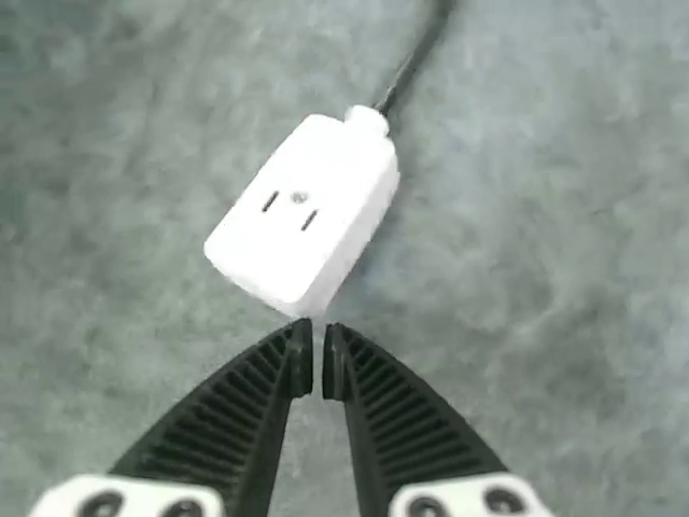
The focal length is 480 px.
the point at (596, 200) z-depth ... 6.1 inches
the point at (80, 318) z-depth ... 5.5 inches
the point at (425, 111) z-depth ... 5.7 inches
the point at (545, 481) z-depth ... 6.4 inches
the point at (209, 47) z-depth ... 5.4 inches
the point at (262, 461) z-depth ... 3.5 inches
